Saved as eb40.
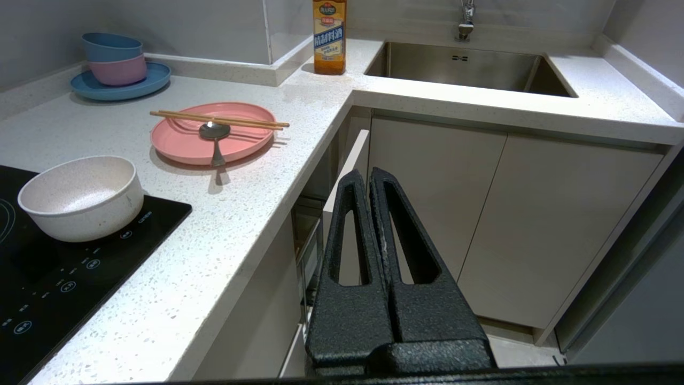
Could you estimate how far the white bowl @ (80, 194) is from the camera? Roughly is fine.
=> 0.41 m
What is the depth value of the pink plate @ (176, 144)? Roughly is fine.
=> 0.55 m
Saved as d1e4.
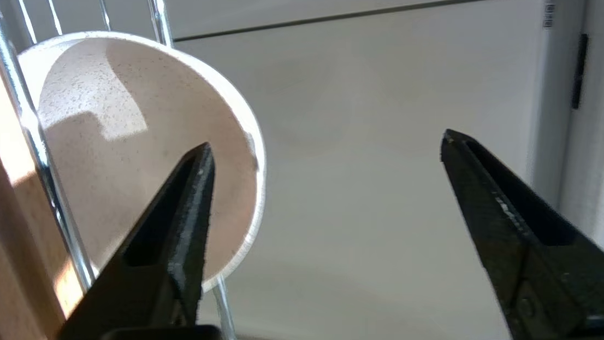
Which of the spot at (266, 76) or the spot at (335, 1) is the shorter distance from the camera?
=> the spot at (335, 1)
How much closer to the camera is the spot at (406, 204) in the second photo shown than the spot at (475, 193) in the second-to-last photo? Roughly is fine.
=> 0.62 m
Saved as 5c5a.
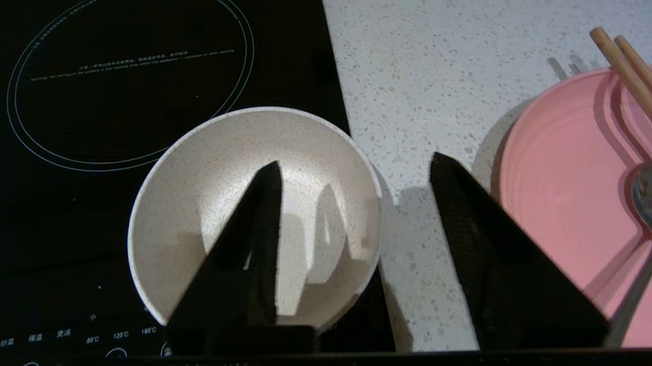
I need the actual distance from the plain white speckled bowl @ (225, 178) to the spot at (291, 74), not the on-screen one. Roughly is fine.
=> 0.09 m
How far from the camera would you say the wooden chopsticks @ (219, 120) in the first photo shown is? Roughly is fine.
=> 0.56 m
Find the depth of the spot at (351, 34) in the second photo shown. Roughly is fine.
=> 0.25 m
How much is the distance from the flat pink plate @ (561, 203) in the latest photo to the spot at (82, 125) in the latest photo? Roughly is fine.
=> 0.31 m
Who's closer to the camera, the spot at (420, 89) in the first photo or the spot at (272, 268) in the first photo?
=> the spot at (272, 268) in the first photo
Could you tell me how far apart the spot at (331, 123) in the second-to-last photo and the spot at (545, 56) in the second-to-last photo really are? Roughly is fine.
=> 0.15 m
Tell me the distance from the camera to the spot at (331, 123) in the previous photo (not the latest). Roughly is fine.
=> 0.28 m
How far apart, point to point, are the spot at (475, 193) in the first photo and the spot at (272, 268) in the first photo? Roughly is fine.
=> 0.59 m
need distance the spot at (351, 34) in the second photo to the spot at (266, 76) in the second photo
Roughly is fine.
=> 0.07 m
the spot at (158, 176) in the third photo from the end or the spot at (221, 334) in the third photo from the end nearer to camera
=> the spot at (221, 334) in the third photo from the end
